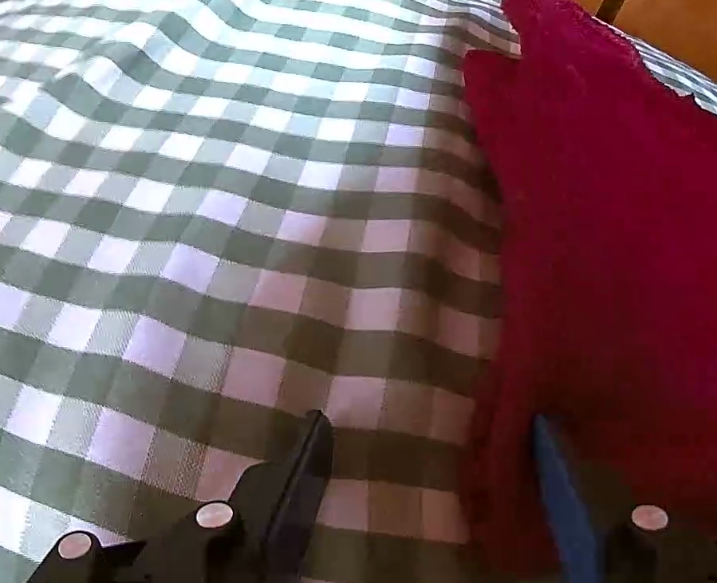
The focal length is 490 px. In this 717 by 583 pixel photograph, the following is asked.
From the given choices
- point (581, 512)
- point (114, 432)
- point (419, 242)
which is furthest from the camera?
point (419, 242)

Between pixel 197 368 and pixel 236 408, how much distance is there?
0.02 metres

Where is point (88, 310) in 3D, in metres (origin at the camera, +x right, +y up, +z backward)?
(-0.082, -0.005, -0.131)

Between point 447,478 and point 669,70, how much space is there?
41.9 centimetres

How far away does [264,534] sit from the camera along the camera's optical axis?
0.07 m

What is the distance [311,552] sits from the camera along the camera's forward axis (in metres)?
0.10

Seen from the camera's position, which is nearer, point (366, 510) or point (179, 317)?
point (366, 510)

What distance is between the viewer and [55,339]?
0.404 feet

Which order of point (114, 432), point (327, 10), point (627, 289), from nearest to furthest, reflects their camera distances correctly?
point (114, 432)
point (627, 289)
point (327, 10)

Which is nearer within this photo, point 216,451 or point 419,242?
point 216,451

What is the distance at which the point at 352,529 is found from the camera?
0.356 feet

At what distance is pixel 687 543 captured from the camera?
0.06 m

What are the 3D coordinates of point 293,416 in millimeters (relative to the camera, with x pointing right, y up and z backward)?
(-18, -33, -125)

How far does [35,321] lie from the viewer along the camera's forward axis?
0.12 meters

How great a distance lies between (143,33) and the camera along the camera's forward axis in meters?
0.20

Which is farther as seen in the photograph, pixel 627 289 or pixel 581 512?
pixel 627 289

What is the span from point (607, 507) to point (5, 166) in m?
0.22

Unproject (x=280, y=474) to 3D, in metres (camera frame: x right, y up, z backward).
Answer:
(-0.016, -0.036, -0.090)

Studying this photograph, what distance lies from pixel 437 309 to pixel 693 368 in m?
0.09

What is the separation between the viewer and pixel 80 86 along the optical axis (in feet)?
0.58

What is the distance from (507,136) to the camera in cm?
17.6

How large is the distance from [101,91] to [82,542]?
0.19 meters

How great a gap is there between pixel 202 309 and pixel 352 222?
6.1cm
